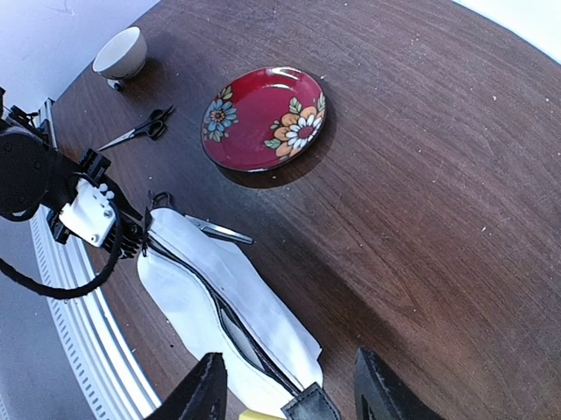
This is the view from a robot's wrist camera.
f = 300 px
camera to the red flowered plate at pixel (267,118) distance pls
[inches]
13.8 in
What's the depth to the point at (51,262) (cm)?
39.2 cm
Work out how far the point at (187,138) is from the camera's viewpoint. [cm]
38.6 cm
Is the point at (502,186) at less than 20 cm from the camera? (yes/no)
no
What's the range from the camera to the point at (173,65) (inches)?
18.1 in
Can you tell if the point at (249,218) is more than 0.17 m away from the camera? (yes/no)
yes
